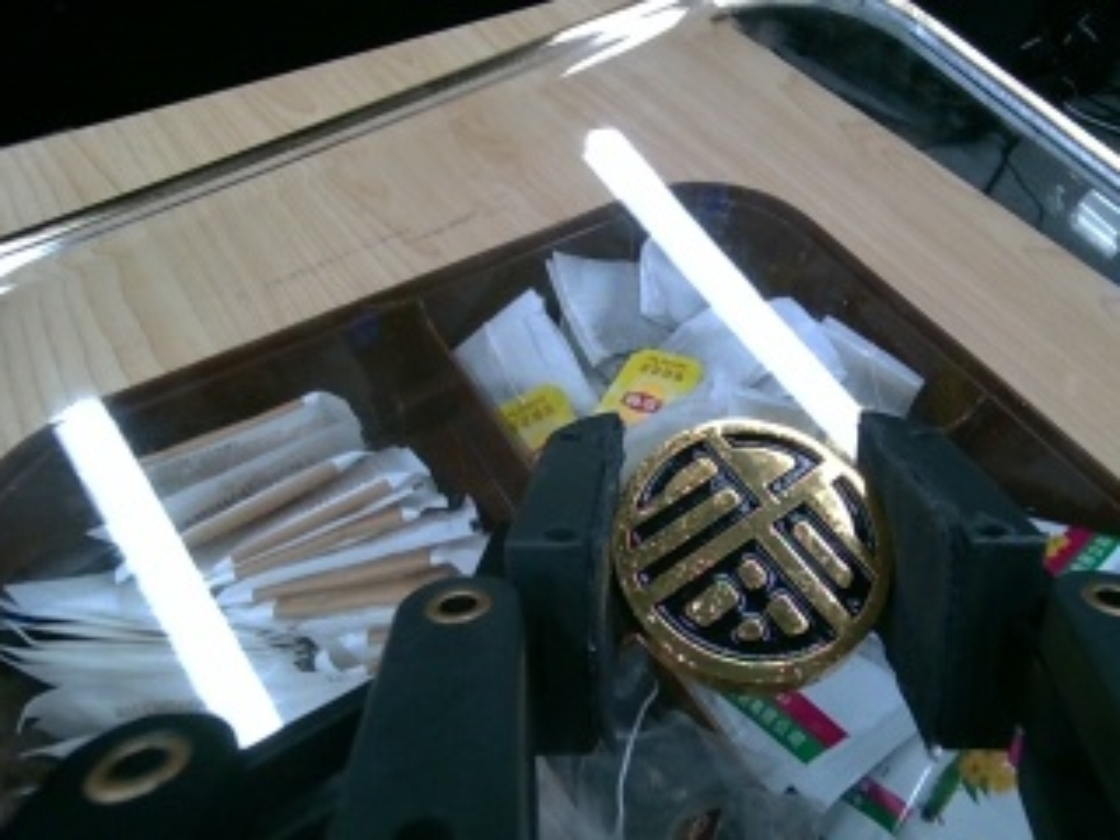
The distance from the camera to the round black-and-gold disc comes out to 0.09 meters.
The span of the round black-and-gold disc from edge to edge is 0.03 meters.
